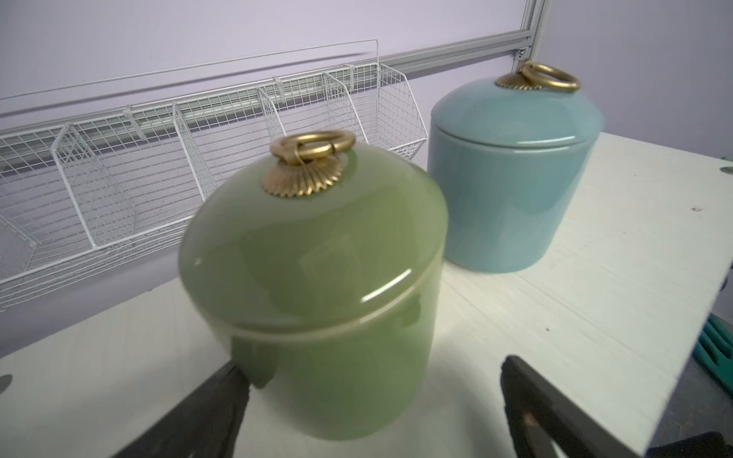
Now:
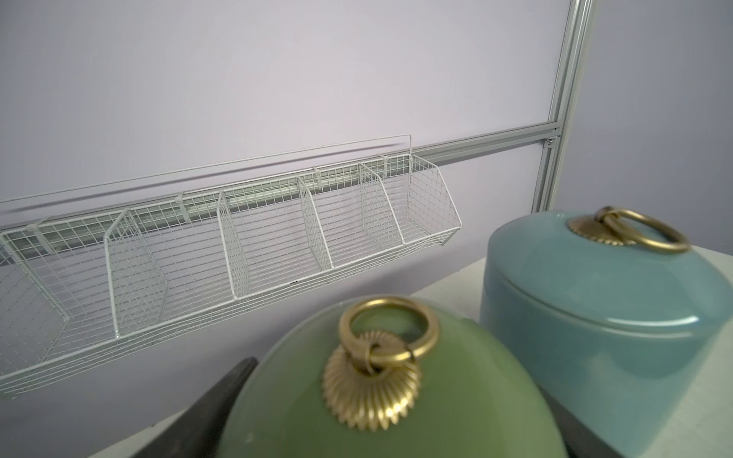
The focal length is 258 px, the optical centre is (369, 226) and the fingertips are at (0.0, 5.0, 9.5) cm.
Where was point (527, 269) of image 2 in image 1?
[462, 119]
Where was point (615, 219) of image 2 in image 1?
[529, 68]
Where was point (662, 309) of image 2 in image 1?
[552, 131]
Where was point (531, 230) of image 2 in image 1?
[469, 90]
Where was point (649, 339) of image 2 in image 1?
[543, 153]
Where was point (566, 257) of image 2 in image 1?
[489, 104]
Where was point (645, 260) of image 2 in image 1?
[547, 98]
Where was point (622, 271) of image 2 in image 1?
[528, 107]
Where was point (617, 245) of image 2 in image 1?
[528, 89]
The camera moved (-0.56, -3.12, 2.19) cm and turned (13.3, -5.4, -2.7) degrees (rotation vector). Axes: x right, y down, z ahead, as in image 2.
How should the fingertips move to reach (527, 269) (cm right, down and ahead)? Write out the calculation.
Match in image 1: (462, 119)
Lens distortion: small, but non-square pixels can throw off triangulation
Depth ≈ 9.7 cm
Right of the camera = (x − centre x) × depth / focal length = (527 − 369) × 9.7 / 258 = 5.9 cm
Down from the camera = (y − centre y) × depth / focal length = (269 − 226) × 9.7 / 258 = 1.6 cm
From the fingertips = (right, down, depth) − fingertips = (5.9, 1.6, 9.7) − (0.0, 5.0, 9.5) = (5.9, -3.4, 0.2) cm
Would the fingertips close on that exact spot? no
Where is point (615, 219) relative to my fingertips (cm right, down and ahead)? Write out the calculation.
Match in image 1: (529, 68)
Lens distortion: small, but non-square pixels can throw off triangulation
Depth ≈ 9.5 cm
Right of the camera = (x − centre x) × depth / focal length = (615 − 369) × 9.5 / 258 = 9.1 cm
Down from the camera = (y − centre y) × depth / focal length = (219 − 226) × 9.5 / 258 = -0.3 cm
From the fingertips = (right, down, depth) − fingertips = (9.1, -0.3, 9.5) − (0.0, 5.0, 9.5) = (9.1, -5.3, 0.0) cm
Would the fingertips close on that exact spot? no
